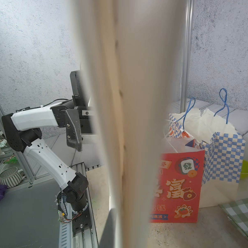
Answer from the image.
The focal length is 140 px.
<question>Estimate depth: the red bag seen at (179, 184).</question>
<answer>From the look of it, the red bag seen at (179, 184) is 42.5cm from the camera.</answer>
<question>Relative to the gripper, how far over to the left or right is the red bag seen at (179, 184)?</question>
<answer>The left/right displacement of the red bag seen at (179, 184) relative to the tool tip is 18.1cm right.</answer>
